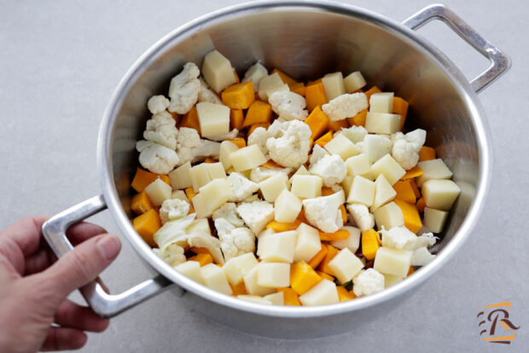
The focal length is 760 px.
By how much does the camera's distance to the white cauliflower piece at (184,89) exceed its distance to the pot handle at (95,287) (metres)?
0.108m.
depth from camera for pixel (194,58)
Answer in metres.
It's about 0.570m away.
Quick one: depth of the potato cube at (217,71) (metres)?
It's about 0.569m away.
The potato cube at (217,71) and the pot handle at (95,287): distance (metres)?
approx 0.198m
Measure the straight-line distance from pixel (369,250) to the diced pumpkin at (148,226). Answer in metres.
Around 0.152m.
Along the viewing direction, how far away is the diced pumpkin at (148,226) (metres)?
0.521m.
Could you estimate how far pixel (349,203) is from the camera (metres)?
About 0.539m.
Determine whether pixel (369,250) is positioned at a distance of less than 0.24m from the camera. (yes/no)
no
